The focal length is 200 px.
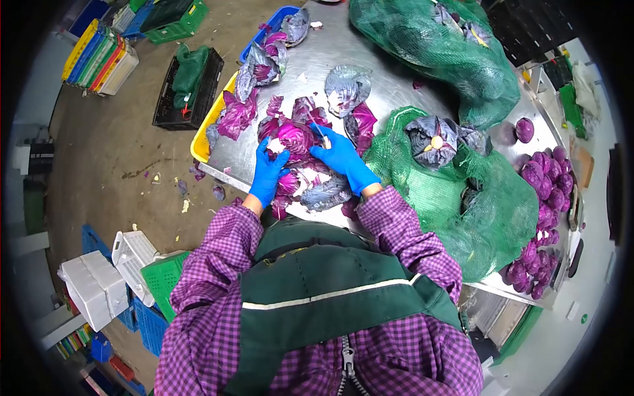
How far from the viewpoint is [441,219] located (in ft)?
1.538

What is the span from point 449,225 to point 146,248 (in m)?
1.999

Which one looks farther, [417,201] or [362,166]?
[417,201]

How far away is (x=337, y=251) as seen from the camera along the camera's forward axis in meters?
0.251

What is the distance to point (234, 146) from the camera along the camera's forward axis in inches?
21.09

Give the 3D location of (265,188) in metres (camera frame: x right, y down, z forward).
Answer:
(-0.106, -0.015, 0.435)

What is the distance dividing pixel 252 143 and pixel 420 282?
51.2 cm

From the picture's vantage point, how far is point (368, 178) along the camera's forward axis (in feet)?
1.286

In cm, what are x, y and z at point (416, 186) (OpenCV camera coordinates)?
(29.4, -2.4, 53.0)

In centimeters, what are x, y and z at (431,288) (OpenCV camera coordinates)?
(13.4, 10.7, 18.6)

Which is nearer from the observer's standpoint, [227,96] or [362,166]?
[362,166]

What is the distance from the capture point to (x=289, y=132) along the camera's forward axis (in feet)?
1.397

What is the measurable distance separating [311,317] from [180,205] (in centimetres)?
152.3

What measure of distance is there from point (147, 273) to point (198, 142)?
3.030 ft

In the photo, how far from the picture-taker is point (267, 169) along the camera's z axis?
43.3cm

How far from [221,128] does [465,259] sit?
76.4 centimetres

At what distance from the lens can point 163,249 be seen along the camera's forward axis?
4.416ft

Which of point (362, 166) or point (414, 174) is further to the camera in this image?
point (414, 174)

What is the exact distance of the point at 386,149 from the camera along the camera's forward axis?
44.3 centimetres

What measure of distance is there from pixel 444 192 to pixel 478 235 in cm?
17.5

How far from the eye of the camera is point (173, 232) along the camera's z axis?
1330 mm
